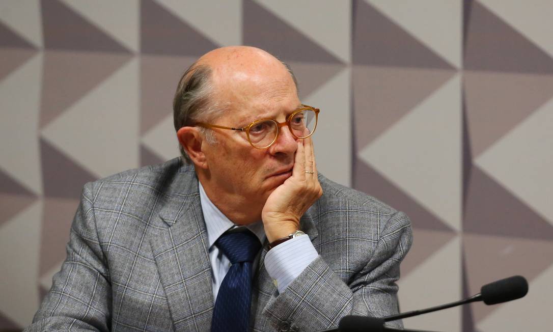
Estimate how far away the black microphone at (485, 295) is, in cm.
490.4
